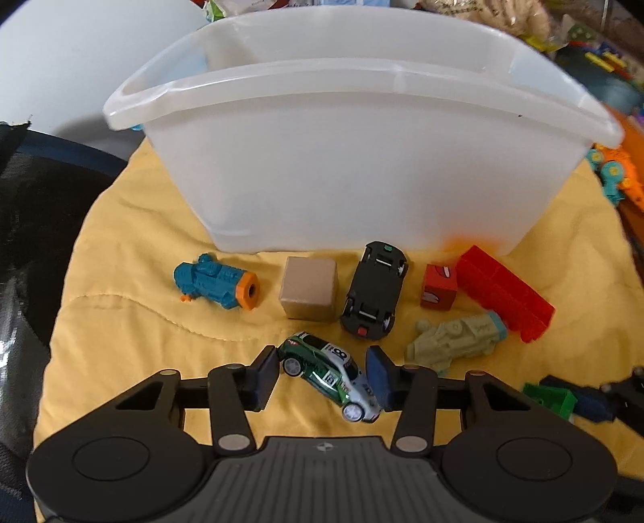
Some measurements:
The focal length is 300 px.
1. I'm about to grab the upturned black car. How wide is it?
About 0.031m.
2. Give an estimate of the distance between the red cube at <438, 288> and the upturned black car at <376, 290>.
About 0.039m.
3. What is the Euclidean distance between the white plastic bin at <354, 160> and the beige toy at <457, 338>?
About 0.115m.
4. which is deeper the white plastic bin or the beige toy
The beige toy.
5. Report the depth value at the red cube at <438, 288>.
About 0.174m.
6. I want to know how far the red tray block at <507, 291> is from the wooden cube at <308, 293>.
About 0.125m.
